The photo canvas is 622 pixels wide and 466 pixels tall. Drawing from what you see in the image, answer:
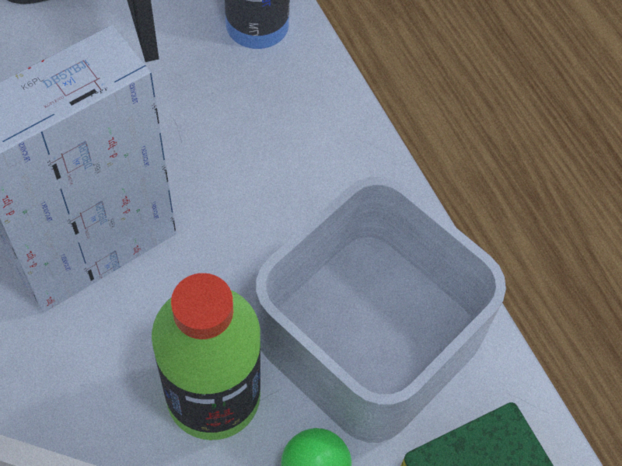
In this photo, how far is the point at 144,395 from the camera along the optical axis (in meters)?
0.630

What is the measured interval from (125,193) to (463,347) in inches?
8.30

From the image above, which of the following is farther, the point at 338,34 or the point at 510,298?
the point at 338,34

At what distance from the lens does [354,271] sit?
2.204 ft

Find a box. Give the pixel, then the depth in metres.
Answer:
(81, 167), 0.554 metres

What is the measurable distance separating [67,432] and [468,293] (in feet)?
0.834

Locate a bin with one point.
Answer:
[375,307]

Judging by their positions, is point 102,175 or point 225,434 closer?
point 102,175

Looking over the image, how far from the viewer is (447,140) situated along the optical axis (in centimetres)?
151.9

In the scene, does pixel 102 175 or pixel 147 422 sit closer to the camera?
pixel 102 175

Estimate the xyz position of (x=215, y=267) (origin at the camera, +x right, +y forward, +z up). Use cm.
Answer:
(-6.1, 67.2, -2.2)

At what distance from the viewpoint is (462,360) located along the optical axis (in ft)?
2.040

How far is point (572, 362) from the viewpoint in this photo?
1.366 m

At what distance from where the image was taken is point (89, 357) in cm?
64.0

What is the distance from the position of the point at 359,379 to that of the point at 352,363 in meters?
0.011

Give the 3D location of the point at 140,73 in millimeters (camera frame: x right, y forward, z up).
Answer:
(-85, 526, 80)

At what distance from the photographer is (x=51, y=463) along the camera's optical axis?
53.4cm

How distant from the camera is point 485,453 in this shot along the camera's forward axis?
0.584 m

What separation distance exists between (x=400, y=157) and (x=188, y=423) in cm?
23.8
